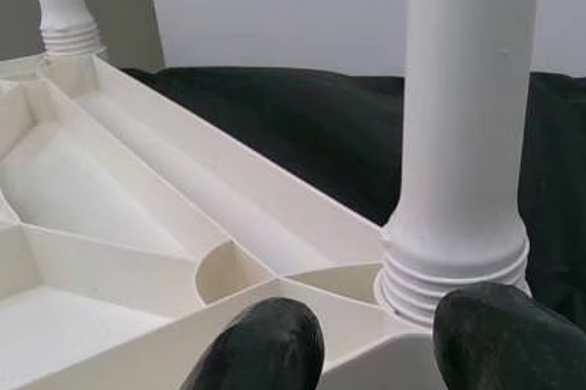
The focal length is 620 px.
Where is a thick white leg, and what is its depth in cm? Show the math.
Pixel: (475, 78)
Endpoints: (406, 102), (524, 113)
Apparent size = sqrt((524 - 406)^2 + (113 - 102)^2) = 119 px
True size ≈ 3.3 cm
Depth = focal length * true size / apparent size = 620 * 3.3 / 119 = 17.2 cm
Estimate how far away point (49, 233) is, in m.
0.25
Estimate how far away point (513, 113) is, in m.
0.17
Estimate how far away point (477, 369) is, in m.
0.08
